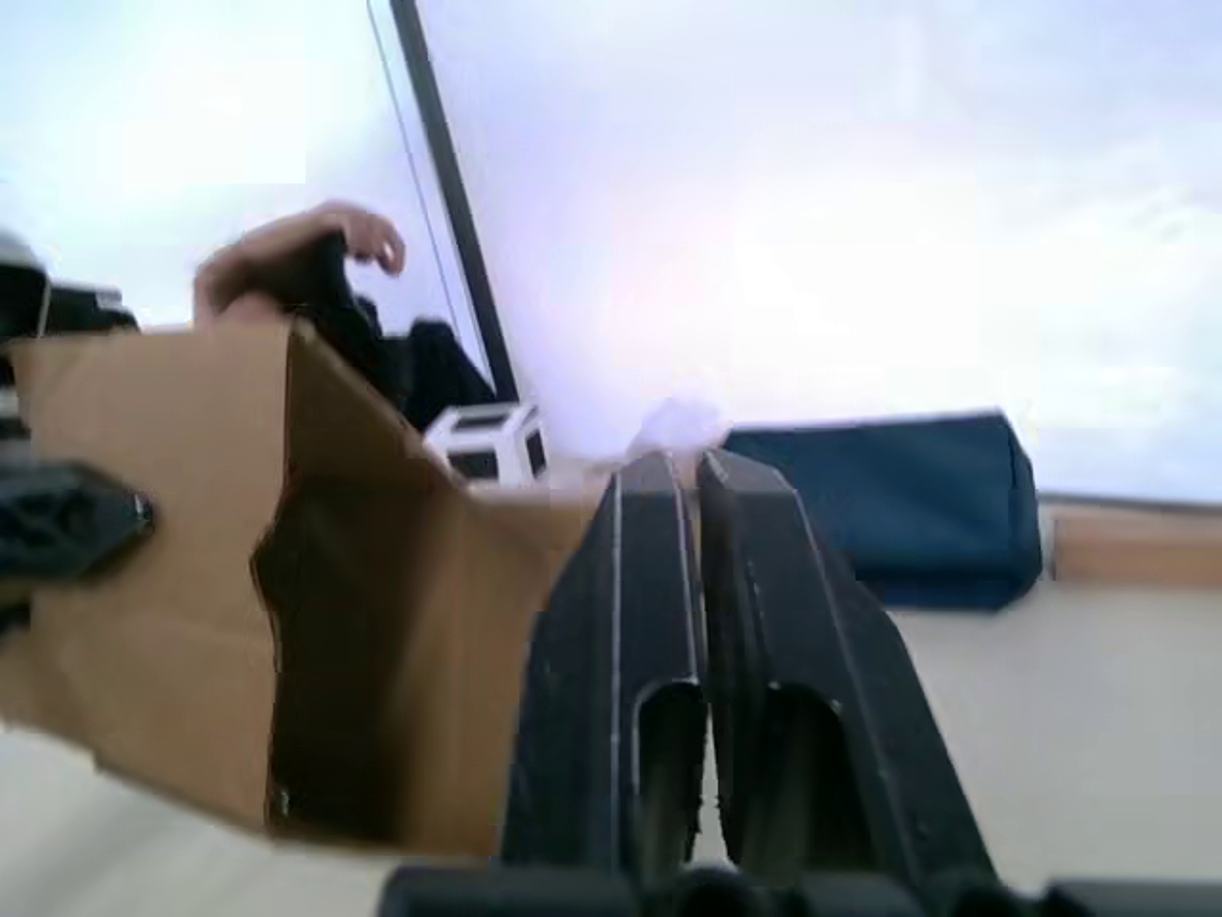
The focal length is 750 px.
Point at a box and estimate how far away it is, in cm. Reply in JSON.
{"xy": [218, 705], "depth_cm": 15.5}
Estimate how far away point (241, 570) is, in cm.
15.5
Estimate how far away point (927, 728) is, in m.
0.063
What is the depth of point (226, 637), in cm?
15.5
